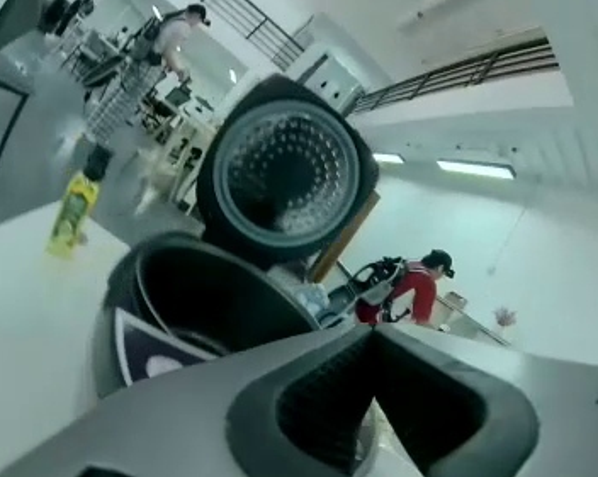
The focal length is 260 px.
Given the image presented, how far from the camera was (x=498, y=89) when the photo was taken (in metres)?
1.60

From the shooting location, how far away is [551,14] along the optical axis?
57.9cm

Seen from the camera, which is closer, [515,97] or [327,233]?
[327,233]

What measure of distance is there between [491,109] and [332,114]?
219.8 cm

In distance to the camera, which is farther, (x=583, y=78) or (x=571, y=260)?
(x=571, y=260)

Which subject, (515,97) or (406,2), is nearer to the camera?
(515,97)

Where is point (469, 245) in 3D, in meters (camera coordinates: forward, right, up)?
(2.639, 2.026, -0.137)

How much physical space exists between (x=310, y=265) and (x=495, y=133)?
258.8 cm

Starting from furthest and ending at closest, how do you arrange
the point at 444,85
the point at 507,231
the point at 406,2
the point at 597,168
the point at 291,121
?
the point at 406,2 → the point at 444,85 → the point at 507,231 → the point at 597,168 → the point at 291,121

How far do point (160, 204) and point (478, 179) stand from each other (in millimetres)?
3780

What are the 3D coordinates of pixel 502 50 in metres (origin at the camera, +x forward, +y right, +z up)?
(1.939, 2.366, 2.305)

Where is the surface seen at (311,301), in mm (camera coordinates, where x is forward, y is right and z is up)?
(572, 25, -139)

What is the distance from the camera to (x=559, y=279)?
1.57 meters

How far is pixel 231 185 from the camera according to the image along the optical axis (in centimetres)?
39.6

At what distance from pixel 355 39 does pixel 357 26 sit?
0.36 metres

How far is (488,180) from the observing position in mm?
2737

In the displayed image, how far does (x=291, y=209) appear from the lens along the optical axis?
1.421 ft

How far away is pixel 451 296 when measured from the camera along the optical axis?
7.781 feet

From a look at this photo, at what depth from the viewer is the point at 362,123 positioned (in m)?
4.23

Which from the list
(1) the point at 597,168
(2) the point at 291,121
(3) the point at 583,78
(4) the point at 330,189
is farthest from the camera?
(1) the point at 597,168

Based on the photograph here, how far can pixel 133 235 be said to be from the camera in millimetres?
1641

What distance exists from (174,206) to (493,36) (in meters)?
6.36

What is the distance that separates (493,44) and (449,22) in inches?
46.58
